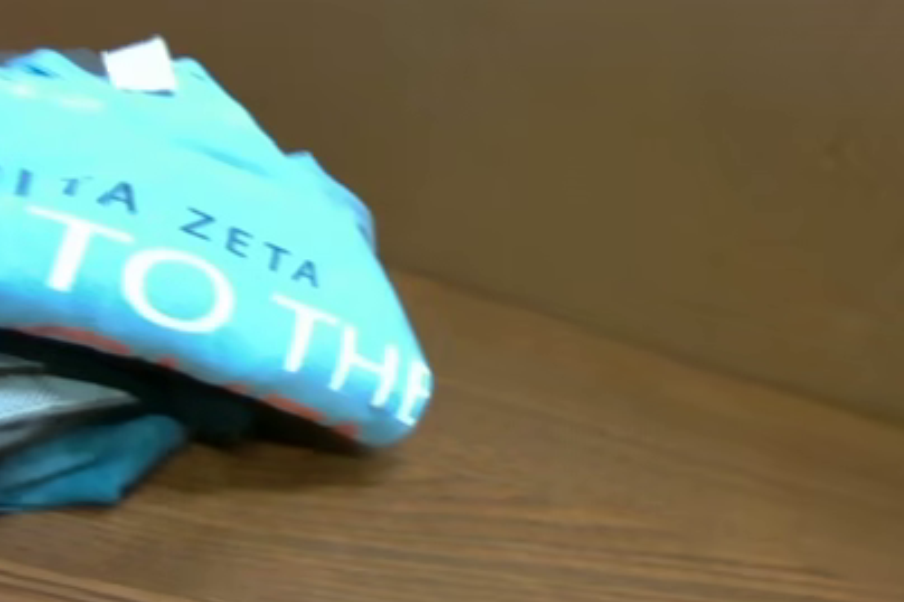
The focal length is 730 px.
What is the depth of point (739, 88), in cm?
52.3
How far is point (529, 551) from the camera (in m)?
0.370
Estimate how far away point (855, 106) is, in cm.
53.0
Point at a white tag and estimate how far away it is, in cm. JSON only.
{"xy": [137, 66], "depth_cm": 33.0}
